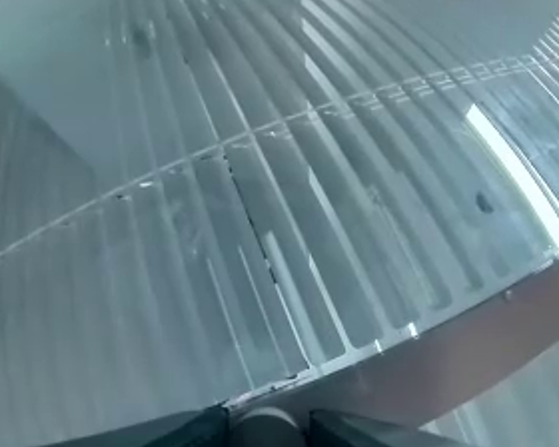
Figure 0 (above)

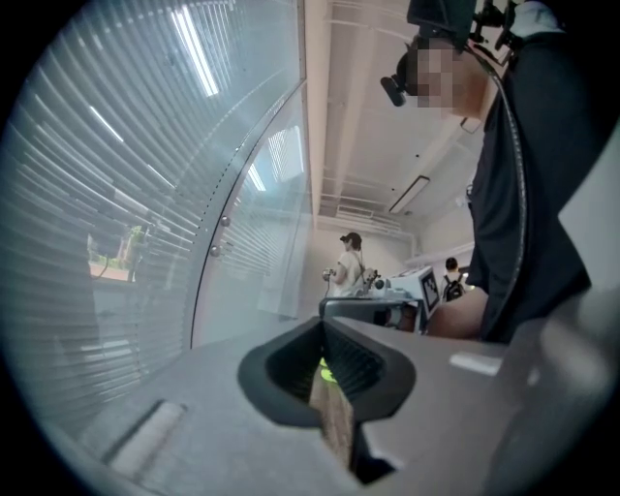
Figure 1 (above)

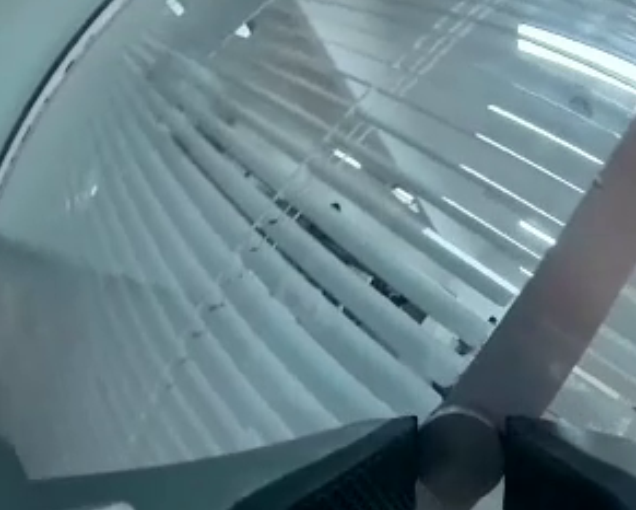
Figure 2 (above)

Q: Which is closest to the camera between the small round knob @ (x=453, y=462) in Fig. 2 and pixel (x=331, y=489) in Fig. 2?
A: pixel (x=331, y=489) in Fig. 2
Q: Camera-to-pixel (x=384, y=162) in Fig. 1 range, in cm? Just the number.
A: 244.6
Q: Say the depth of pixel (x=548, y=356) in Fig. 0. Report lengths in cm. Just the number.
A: 11.1
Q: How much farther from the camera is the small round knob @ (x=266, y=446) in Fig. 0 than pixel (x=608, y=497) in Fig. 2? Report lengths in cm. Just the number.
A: 4.8
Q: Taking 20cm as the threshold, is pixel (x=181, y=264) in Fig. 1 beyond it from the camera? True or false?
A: true
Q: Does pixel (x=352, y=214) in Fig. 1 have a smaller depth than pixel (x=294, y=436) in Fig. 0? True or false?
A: false
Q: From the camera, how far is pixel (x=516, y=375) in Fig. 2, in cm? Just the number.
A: 8.7
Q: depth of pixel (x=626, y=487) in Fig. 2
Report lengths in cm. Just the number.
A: 3.8
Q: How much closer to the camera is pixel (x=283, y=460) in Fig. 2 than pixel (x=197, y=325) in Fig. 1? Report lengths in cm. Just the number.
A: 30.5
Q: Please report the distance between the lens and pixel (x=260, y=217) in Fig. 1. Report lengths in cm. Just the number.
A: 77.1
